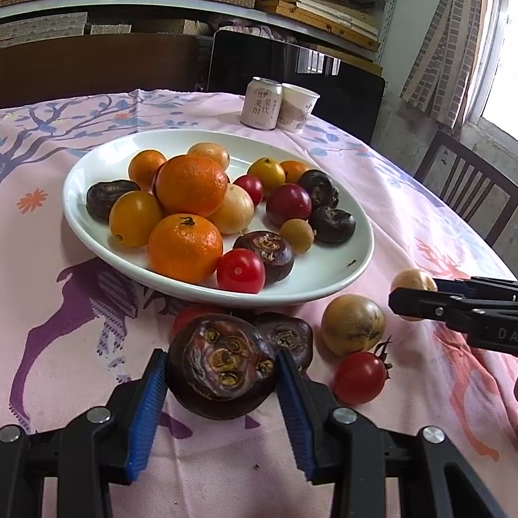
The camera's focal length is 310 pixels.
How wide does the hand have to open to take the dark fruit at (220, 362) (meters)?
The estimated width of the dark fruit at (220, 362) is 0.039 m.
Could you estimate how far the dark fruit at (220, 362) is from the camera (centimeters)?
From the lens, the dark fruit at (220, 362) is about 10.6 cm away.
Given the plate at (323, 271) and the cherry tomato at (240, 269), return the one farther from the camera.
Of the two, the plate at (323, 271) and the cherry tomato at (240, 269), the farther is the plate.
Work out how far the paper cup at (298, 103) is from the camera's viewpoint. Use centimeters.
The paper cup at (298, 103) appears at a camera distance of 46.4 cm.
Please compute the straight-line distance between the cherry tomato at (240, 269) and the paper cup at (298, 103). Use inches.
Taking depth into account, the cherry tomato at (240, 269) and the paper cup at (298, 103) are 17.6 in apart.
